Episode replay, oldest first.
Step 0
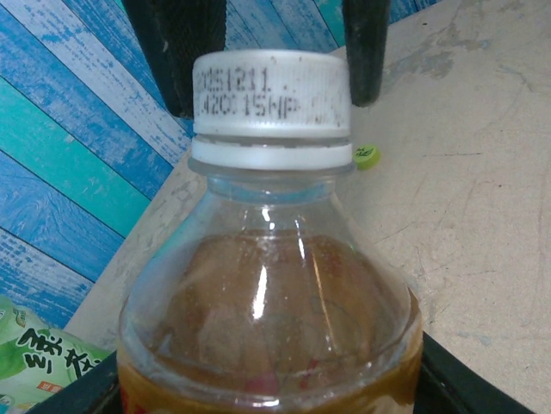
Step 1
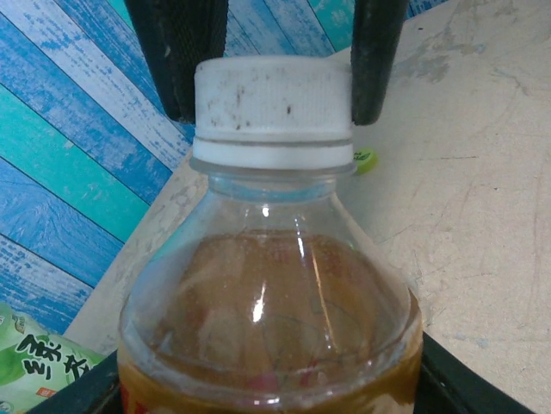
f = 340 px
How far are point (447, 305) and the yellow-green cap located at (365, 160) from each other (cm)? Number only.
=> 18.0
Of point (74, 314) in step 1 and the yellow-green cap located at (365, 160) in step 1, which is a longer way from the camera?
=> point (74, 314) in step 1
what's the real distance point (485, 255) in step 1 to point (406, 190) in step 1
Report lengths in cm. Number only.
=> 9.8
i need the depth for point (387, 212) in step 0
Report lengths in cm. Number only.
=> 30.7
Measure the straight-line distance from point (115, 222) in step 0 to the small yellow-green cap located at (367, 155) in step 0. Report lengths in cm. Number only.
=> 49.2
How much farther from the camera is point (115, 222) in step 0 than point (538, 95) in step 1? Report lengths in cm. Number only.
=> 33.5
